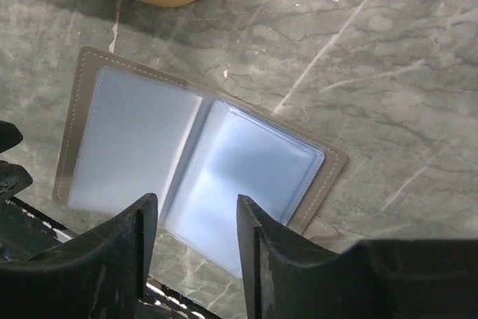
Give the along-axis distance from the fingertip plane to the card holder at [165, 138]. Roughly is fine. 47 mm
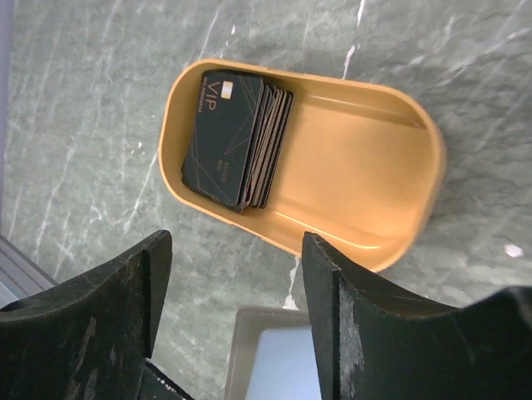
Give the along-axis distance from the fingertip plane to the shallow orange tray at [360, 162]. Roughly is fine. 82 mm
